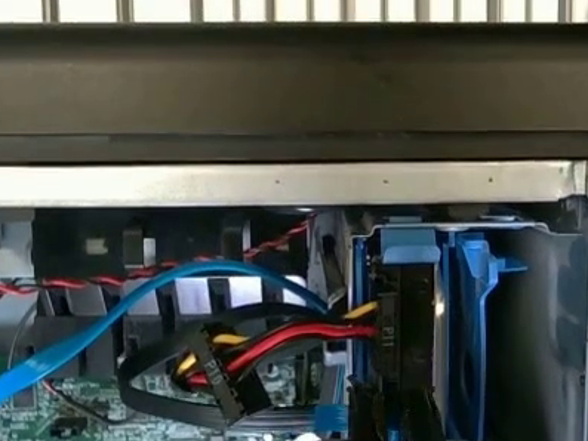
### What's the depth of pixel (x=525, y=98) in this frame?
14.6 cm, roughly.

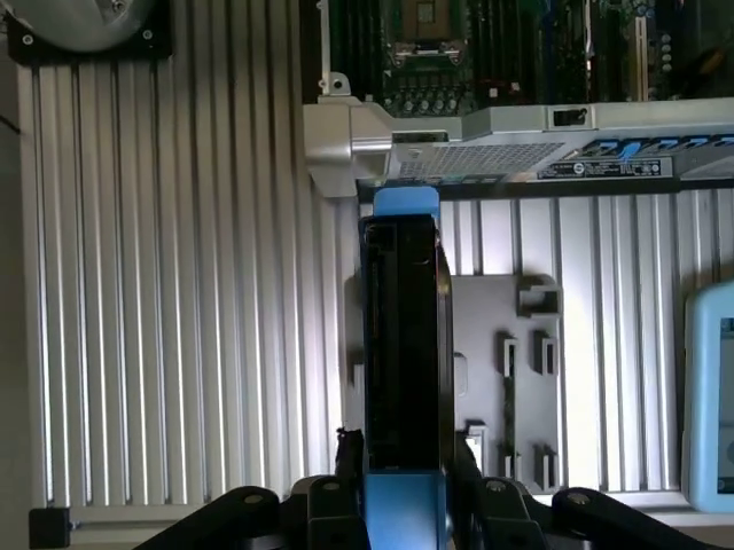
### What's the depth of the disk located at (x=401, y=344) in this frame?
11.8 cm, roughly.

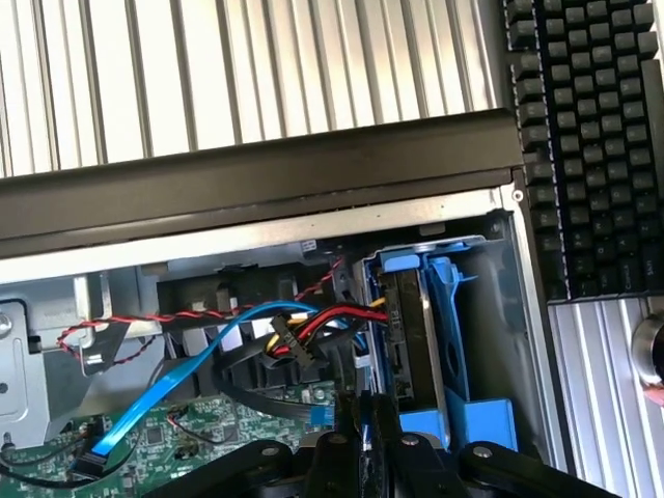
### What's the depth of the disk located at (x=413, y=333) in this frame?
19.1 cm, roughly.

